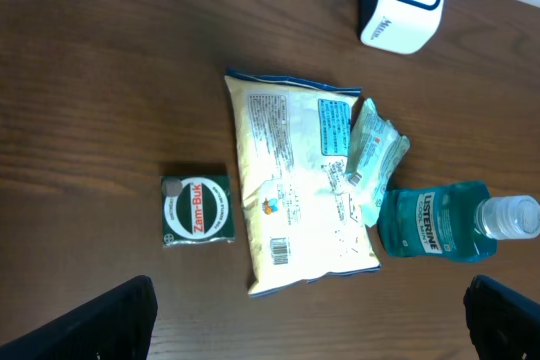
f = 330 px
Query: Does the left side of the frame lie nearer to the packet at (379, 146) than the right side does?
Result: no
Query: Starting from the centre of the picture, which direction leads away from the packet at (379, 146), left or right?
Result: left
